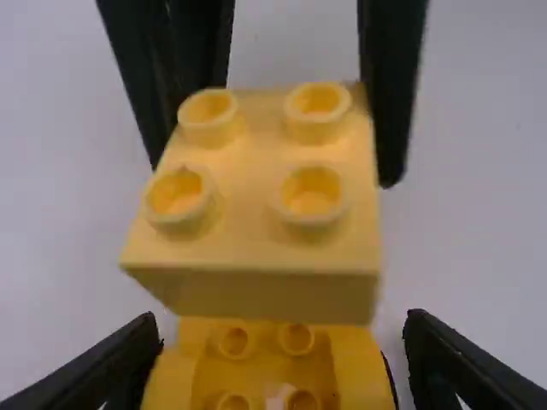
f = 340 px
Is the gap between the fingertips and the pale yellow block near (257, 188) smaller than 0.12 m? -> yep
